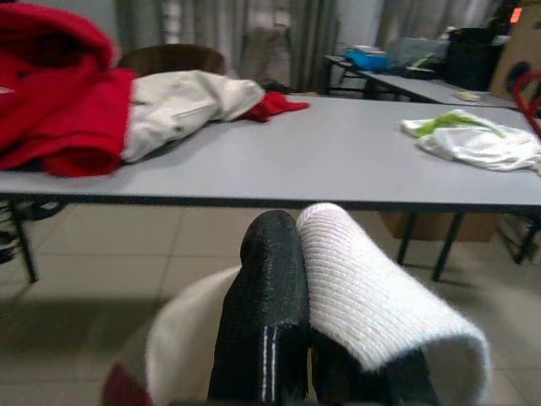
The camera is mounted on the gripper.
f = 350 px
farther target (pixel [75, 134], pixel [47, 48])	pixel [47, 48]
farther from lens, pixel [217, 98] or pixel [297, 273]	pixel [217, 98]
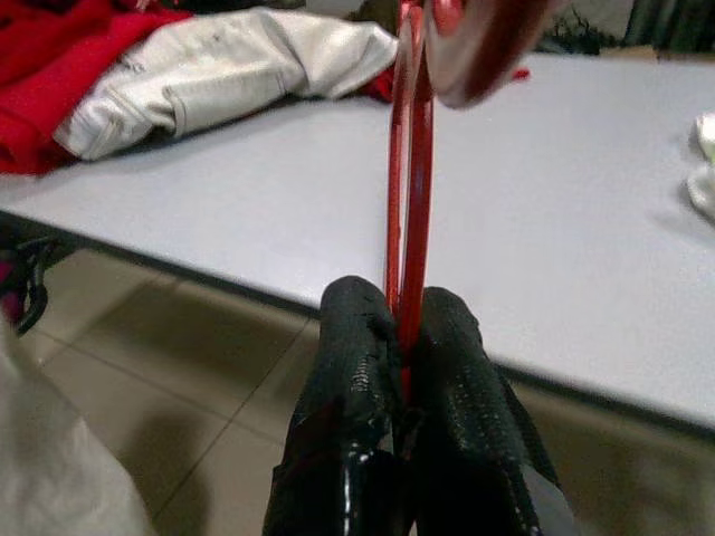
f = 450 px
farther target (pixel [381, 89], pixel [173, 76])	pixel [381, 89]
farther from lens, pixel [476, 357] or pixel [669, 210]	pixel [669, 210]
